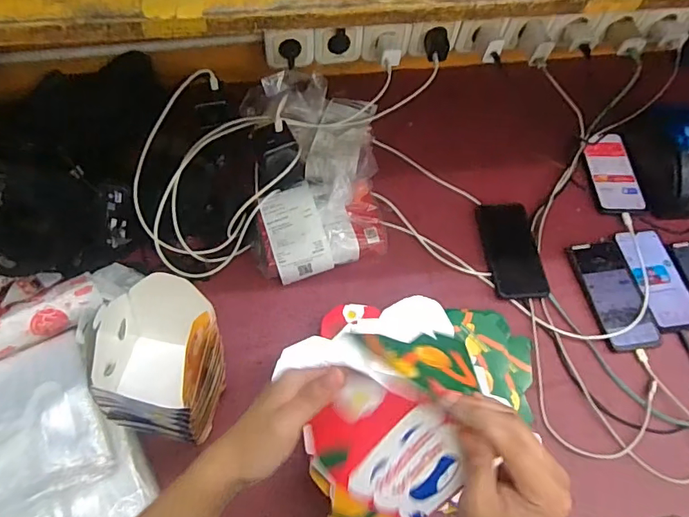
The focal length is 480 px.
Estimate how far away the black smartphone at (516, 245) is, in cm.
74.0
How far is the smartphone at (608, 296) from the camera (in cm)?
70.8
